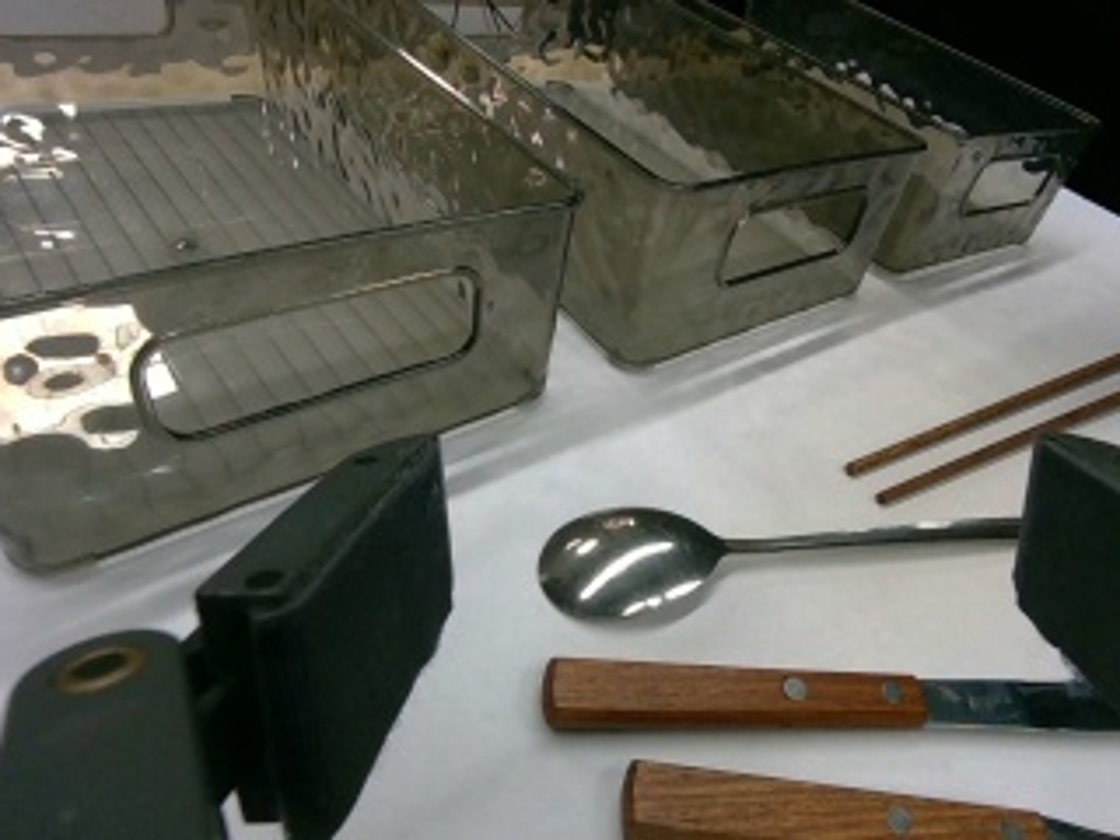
| true length of the knife handle at (600, 691) | 0.10 m |
| the spoon/the knife handle at (600, 691) farther from lens | the spoon |
| range the spoon at (631, 558) to the knife handle at (600, 691) | 0.05 m |
